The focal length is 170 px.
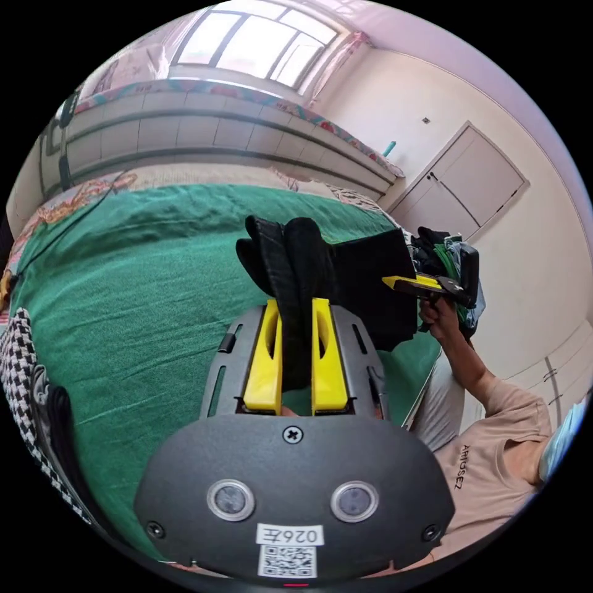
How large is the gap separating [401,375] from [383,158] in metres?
2.87

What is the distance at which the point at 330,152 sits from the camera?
147.2 cm

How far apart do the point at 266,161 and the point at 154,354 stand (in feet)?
5.72

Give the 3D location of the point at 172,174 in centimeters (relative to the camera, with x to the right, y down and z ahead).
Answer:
(-51.1, -51.4, 47.3)

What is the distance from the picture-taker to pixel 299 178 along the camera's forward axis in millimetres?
888

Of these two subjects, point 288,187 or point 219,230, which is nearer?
point 219,230

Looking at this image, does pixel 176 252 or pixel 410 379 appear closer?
pixel 176 252

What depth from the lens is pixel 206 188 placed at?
470mm

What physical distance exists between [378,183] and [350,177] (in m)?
0.76

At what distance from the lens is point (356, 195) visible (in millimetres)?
1214

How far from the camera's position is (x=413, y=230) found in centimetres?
251.2

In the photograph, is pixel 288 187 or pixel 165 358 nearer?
pixel 165 358

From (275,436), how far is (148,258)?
0.46 meters

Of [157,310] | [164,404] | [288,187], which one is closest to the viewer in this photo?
[164,404]

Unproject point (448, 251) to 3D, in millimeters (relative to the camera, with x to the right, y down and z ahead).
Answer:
(826, -275, 720)

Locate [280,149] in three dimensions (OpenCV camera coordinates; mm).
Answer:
(-161, -1395, 1222)

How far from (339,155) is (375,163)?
29.49 inches

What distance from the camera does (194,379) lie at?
0.25 metres

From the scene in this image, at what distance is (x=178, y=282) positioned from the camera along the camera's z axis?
318 mm

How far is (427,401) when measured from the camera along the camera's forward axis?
50.3cm

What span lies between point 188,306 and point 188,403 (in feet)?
0.60

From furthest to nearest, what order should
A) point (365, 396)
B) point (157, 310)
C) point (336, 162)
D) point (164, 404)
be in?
point (336, 162) → point (157, 310) → point (164, 404) → point (365, 396)

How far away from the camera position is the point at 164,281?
11.93 inches
